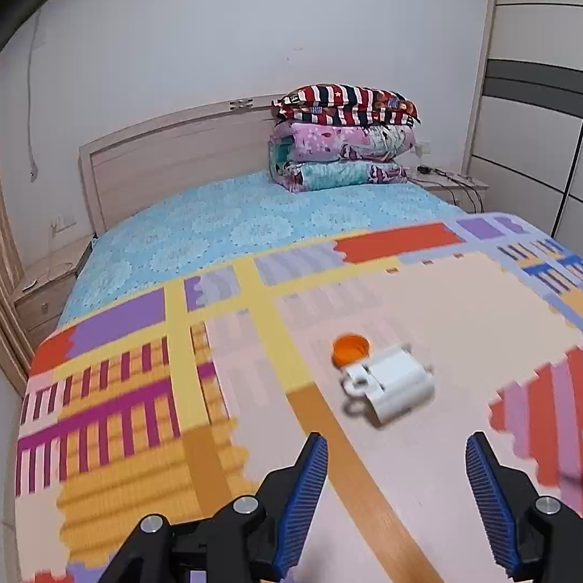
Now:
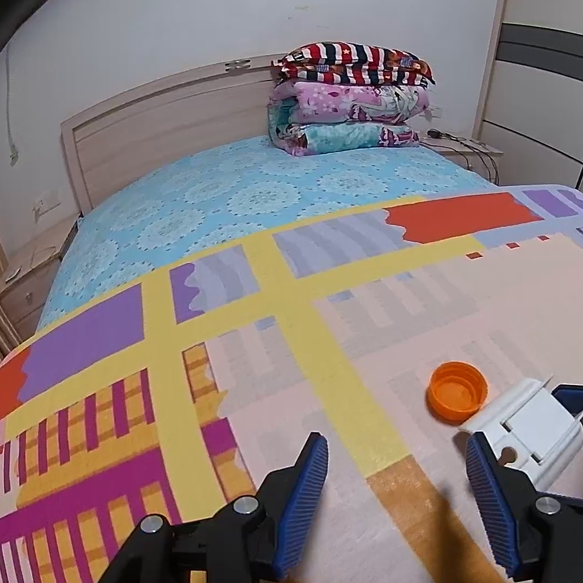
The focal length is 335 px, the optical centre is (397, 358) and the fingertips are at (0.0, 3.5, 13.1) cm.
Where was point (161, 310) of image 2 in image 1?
[177, 304]
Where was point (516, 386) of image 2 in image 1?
[385, 345]
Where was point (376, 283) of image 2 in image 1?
[315, 289]
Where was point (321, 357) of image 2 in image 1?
[272, 330]
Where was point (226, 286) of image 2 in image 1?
[220, 291]
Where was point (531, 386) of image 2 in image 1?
[394, 345]
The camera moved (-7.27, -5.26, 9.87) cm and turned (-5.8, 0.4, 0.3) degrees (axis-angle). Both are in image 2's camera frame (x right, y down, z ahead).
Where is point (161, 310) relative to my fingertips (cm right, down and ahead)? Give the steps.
In image 1: (177, 304)
Lens distortion: too large to triangulate
Depth by eye ≈ 18.8 cm
Right of the camera ≈ -16.5 cm
Down from the camera ≈ -3.4 cm
Offset = (right, down, depth) - fingertips = (-16.5, -3.4, 18.8) - (0.0, 3.5, 13.1) = (-16.5, -6.9, 5.7) cm
Would closing now pinch that exact spot? no
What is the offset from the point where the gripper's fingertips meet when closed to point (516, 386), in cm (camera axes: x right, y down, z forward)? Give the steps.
In image 1: (385, 345)
Lens distortion: small
Corrected for the turn = (385, 345) rotated by (5.8, -0.4, -0.3) degrees = (382, 311)
Shift in x = 382 - 516 = -134 px
Pixels from centre = 382 - 397 = -15 px
Depth = (focal length · move right - pixels from centre · move ahead) / shift = (335 · (-7.27) - (-15) · 9.87) / (-134) = (-2435.45 - (-148.05)) / (-134) = -2287.4 / (-134) = 17.1 cm
Right of the camera ≈ 6.4 cm
Down from the camera ≈ 1.5 cm
Offset = (right, down, depth) - fingertips = (6.4, 1.5, 17.1) - (0.0, 3.5, 13.1) = (6.4, -2.0, 4.0) cm
Would closing now pinch that exact spot? no
